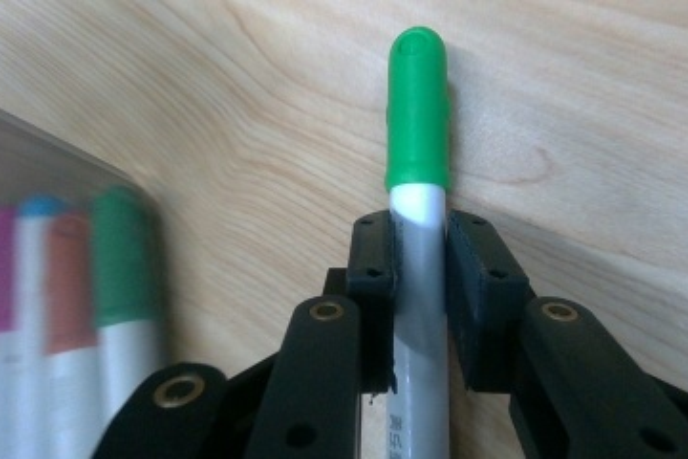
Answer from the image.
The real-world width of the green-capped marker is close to 15 mm.
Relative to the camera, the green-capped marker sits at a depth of 98 mm.
